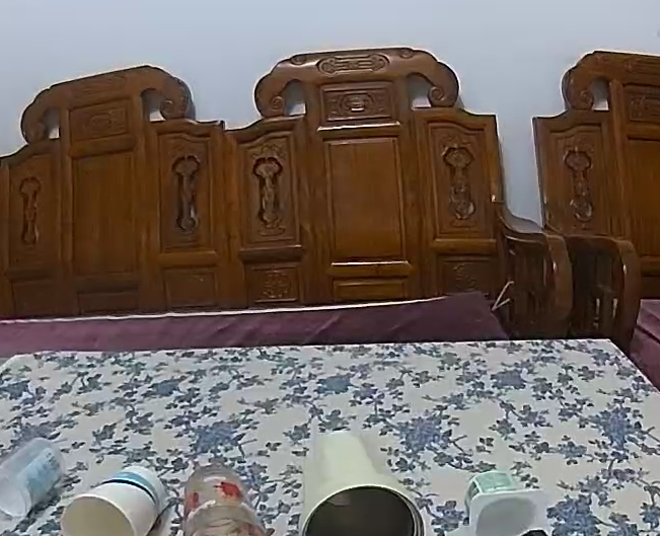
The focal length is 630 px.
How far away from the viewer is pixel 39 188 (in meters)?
1.686

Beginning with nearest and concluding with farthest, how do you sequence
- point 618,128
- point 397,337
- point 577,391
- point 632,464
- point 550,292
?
point 632,464, point 577,391, point 550,292, point 397,337, point 618,128

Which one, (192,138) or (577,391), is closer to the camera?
(577,391)

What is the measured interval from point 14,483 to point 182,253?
1155 millimetres

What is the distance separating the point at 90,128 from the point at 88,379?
1045mm

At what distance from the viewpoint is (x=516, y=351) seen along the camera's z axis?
891mm

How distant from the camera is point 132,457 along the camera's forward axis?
24.67 inches

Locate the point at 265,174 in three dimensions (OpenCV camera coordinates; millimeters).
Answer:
(-166, -246, 1623)

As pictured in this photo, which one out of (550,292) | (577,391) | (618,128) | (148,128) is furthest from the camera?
(148,128)

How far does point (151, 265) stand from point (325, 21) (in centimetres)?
81.6

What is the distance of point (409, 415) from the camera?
0.708 m

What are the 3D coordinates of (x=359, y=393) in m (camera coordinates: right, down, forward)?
(0.038, 0.158, 0.778)

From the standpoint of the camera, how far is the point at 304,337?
135.4 centimetres

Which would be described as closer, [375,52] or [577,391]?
[577,391]

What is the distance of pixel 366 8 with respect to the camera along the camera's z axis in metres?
1.584

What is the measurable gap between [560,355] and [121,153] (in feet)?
4.226

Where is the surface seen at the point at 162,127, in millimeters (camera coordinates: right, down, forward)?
(-448, -397, 1650)

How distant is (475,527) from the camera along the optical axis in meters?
0.440

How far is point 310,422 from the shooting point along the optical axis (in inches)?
27.77

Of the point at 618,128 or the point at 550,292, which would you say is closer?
the point at 550,292

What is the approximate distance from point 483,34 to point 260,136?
662mm

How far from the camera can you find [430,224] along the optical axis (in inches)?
62.04

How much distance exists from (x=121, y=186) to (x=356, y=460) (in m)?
1.391
